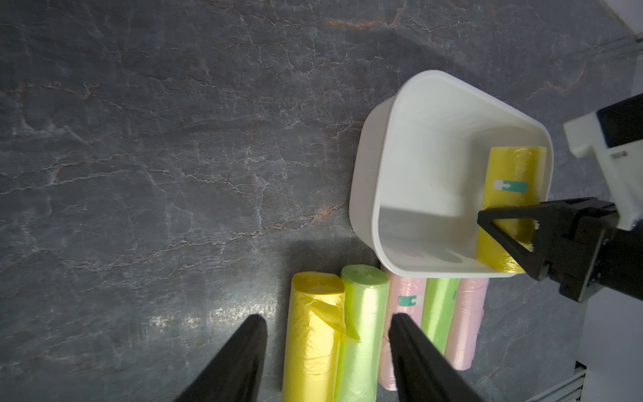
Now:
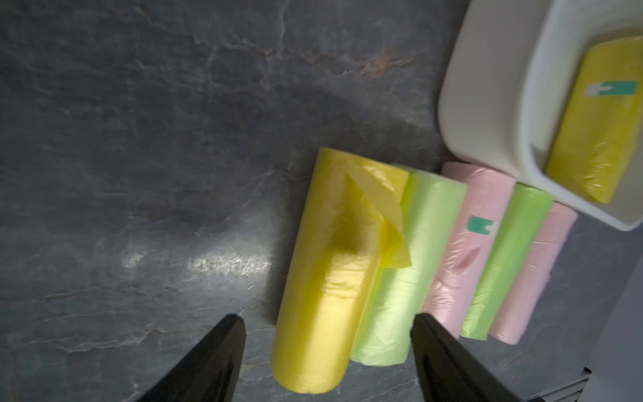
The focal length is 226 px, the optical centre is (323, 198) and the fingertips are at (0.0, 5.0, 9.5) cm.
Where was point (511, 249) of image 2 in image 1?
[440, 306]
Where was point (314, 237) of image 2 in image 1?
[294, 342]
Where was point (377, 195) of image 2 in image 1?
[327, 312]
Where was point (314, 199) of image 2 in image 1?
[291, 317]
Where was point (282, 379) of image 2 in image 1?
out of view
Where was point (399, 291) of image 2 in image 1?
[358, 359]
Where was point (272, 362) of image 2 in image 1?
out of view
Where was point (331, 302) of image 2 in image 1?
[311, 378]
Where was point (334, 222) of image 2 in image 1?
[304, 333]
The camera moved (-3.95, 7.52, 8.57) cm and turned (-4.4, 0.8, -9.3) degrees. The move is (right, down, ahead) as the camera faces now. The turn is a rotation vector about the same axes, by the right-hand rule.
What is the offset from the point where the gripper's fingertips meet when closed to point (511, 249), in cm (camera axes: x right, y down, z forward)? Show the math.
Same point in image 1: (440, 306)
Lens distortion: small
With the camera's turn undone = (440, 306) rotated by (4.4, -0.8, 9.3) degrees = (415, 301)
Disparity in x = 415 - 511 = -96 px
Pixels from centre = 415 - 323 = 92 px
Depth = (focal length * move right - pixels from centre * move ahead) / disparity = (226 * (-3.95) - 92 * 8.57) / (-96) = (-892.7 - 788.44) / (-96) = -1681.14 / (-96) = 17.5 cm
Right of the camera ≈ 14.6 cm
Down from the camera ≈ 3.7 cm
Offset = (right, down, depth) - fingertips = (14.6, 3.7, 17.5) - (0.0, 5.0, 9.5) = (14.6, -1.3, 8.0) cm
Between the fingers? no
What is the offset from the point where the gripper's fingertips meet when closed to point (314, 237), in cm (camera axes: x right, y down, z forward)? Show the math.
Same point in image 1: (294, 342)
Lens distortion: small, but non-square pixels can throw off triangulation
Depth by eye ≈ 11.6 cm
Right of the camera = (x - centre x) * depth / focal length = (314 - 323) * 11.6 / 226 = -0.5 cm
Down from the camera = (y - centre y) * depth / focal length = (237 - 198) * 11.6 / 226 = 2.0 cm
Offset = (right, down, depth) - fingertips = (-0.5, 2.0, 11.6) - (0.0, 5.0, 9.5) = (-0.5, -3.0, 2.1) cm
Between the fingers? no
